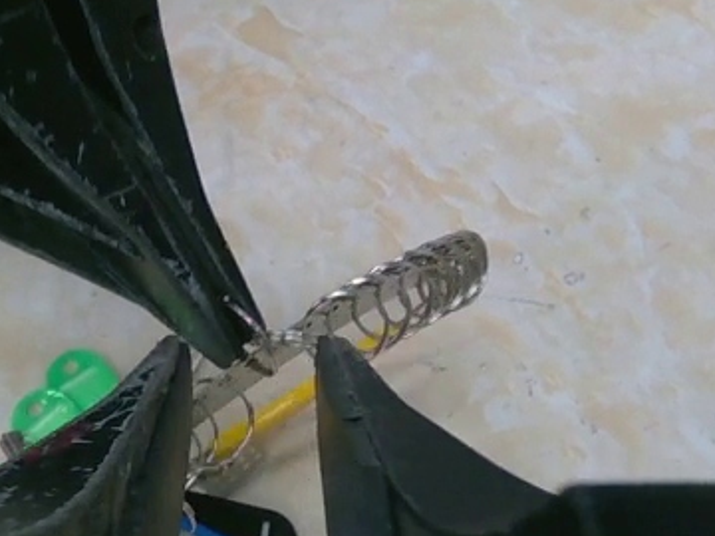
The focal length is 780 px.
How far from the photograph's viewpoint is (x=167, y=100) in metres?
0.163

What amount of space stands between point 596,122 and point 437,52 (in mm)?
87

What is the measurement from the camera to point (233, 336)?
185 mm

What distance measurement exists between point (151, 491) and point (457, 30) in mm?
373

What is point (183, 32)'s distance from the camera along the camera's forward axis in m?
0.375

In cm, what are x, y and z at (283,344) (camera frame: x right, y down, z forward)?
(-1.9, 1.9, 19.2)

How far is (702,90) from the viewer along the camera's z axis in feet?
1.421

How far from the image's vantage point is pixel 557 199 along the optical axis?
1.208 feet

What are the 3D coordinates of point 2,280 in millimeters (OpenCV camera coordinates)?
(-135, 5, 285)

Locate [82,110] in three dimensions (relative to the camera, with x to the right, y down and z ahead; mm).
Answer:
(-54, -31, 149)

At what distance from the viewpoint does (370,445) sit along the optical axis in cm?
9.2

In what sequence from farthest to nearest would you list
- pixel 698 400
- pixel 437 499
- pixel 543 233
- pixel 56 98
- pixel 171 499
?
1. pixel 543 233
2. pixel 698 400
3. pixel 56 98
4. pixel 171 499
5. pixel 437 499

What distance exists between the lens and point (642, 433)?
12.30 inches

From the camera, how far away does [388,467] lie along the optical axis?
0.278ft

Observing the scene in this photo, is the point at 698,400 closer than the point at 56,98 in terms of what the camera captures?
No

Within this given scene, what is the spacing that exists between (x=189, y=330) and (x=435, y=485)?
11.6cm

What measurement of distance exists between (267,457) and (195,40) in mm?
210

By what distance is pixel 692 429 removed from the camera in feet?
1.045

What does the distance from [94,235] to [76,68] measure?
0.138ft

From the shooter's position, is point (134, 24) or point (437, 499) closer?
point (437, 499)

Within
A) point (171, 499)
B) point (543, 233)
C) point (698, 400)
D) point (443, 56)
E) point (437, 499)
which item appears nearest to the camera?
point (437, 499)

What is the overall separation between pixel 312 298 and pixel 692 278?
173 millimetres

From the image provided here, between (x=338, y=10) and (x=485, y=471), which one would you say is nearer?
(x=485, y=471)
